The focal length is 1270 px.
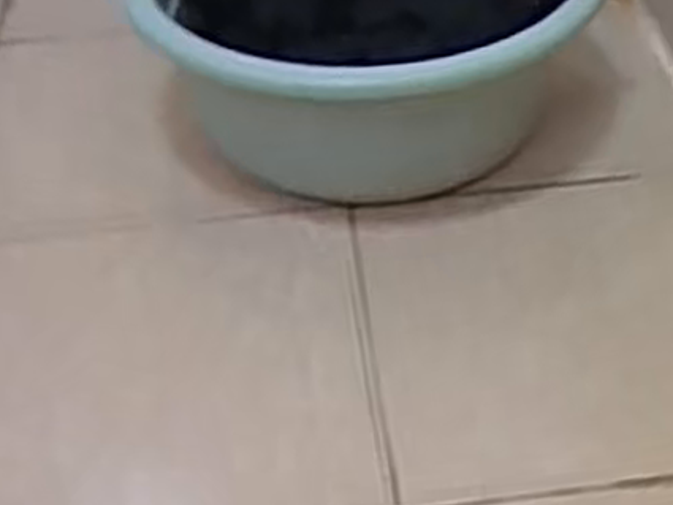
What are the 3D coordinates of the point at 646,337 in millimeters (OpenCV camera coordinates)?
(214, 59, 868)

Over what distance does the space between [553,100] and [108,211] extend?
37.8 cm

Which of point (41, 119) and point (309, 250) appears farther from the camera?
point (41, 119)

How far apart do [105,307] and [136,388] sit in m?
0.09

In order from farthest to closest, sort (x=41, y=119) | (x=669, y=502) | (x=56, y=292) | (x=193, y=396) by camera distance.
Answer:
(x=41, y=119) > (x=56, y=292) > (x=193, y=396) > (x=669, y=502)

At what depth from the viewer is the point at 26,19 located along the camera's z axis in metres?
1.37

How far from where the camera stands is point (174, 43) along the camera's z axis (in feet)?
3.08

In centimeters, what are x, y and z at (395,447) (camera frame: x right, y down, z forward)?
(3.7, 12.2, 80.6)

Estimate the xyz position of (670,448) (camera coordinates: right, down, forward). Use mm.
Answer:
(210, 123, 793)

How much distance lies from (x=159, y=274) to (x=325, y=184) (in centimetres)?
14.7

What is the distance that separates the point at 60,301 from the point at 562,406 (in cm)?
37.6

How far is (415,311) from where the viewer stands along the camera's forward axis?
3.009 ft

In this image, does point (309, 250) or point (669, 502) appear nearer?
point (669, 502)

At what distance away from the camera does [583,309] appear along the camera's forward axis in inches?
35.67

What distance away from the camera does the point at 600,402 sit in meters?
0.82

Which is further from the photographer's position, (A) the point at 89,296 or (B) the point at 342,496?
(A) the point at 89,296

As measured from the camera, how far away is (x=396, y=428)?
2.689 feet

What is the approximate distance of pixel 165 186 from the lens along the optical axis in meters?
1.05

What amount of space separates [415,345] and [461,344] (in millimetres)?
33

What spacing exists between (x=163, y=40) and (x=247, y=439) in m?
0.31

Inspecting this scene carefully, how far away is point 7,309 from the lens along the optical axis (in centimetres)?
95.5

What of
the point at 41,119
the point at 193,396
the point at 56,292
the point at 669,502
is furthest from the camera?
the point at 41,119

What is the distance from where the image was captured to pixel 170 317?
92.8 cm
